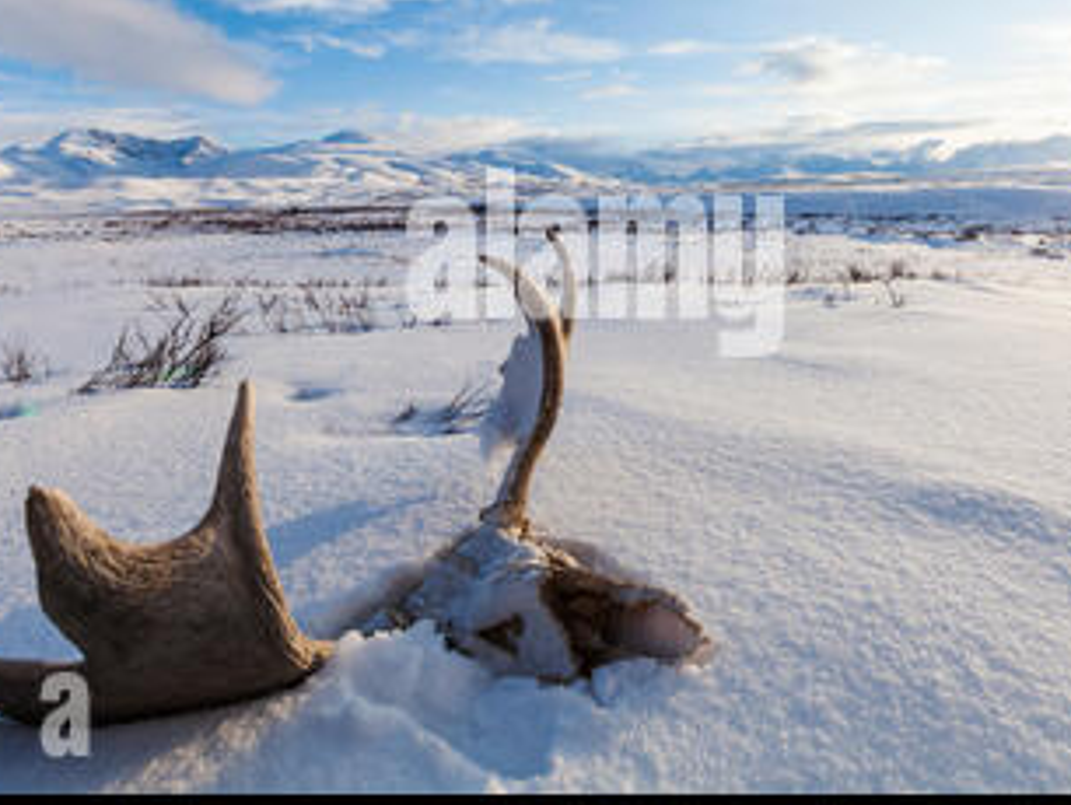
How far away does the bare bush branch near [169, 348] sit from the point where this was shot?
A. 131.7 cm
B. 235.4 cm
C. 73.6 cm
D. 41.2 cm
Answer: B
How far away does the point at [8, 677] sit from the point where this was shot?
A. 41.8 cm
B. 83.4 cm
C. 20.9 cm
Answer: B
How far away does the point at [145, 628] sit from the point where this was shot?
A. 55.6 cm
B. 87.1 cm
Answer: B
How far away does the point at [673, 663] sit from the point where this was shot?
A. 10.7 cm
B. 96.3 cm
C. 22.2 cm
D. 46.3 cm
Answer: B
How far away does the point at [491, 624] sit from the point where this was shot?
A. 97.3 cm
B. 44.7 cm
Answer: A
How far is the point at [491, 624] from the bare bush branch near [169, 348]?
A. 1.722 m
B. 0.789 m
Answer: A
